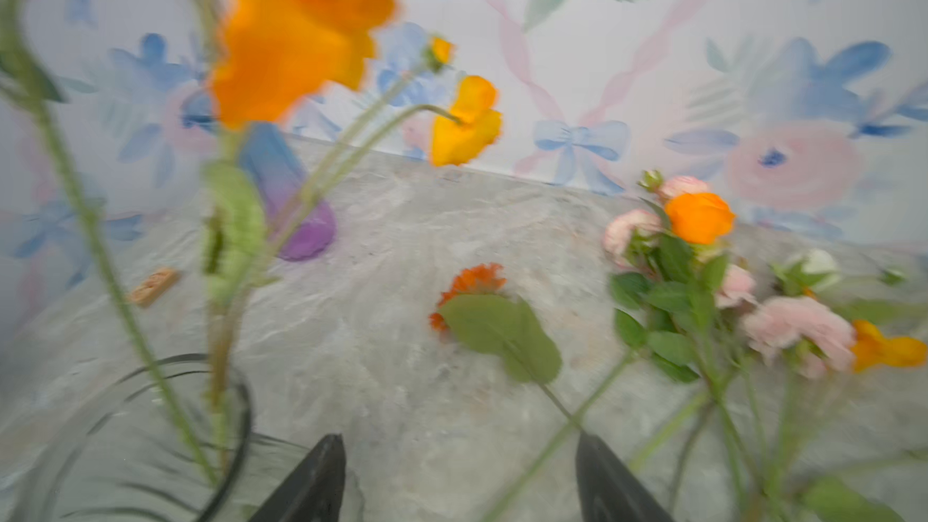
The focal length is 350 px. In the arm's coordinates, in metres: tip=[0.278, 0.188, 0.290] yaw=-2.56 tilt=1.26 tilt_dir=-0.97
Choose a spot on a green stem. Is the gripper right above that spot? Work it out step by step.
Green stem: at (566, 431)
Spot straight below the gripper: below the picture
Gap right in the picture ≈ 0.082 m
Gap up in the picture ≈ 0.108 m
Picture right, in the arm's axes = (cos(yaw), sin(yaw)) = (cos(-2.56), sin(-2.56)) = (-0.836, -0.549)
Picture up, in the arm's axes = (-sin(yaw), cos(yaw)) = (0.549, -0.836)
Move = gap right * picture right + gap up * picture up = 0.082 * (-0.836, -0.549) + 0.108 * (0.549, -0.836) = (-0.009, -0.135) m
Target = tip + move = (0.278, 0.188) + (-0.009, -0.135) = (0.269, 0.053) m
Length of the move = sqrt((-0.009)^2 + (-0.135)^2) = 0.135 m
Lined up (within 0.02 m)? 0.135 >= 0.02, so no
